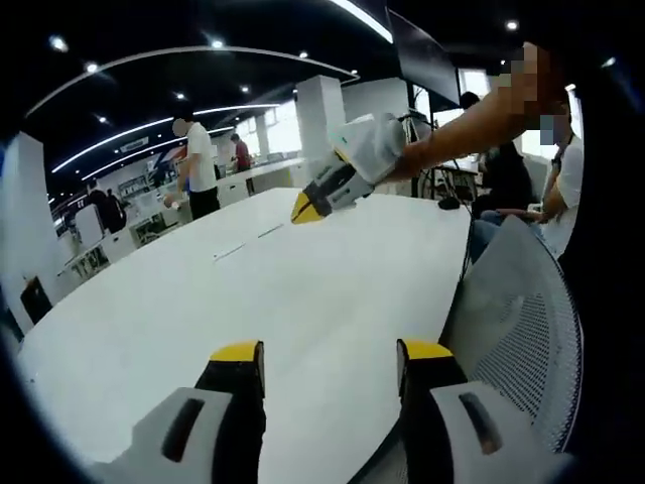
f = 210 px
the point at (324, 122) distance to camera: 368.3 centimetres.
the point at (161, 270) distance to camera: 55.6 centimetres.
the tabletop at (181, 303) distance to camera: 40.2 centimetres.
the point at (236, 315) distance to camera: 36.5 centimetres.
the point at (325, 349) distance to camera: 28.5 centimetres.
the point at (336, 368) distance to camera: 25.4 centimetres.
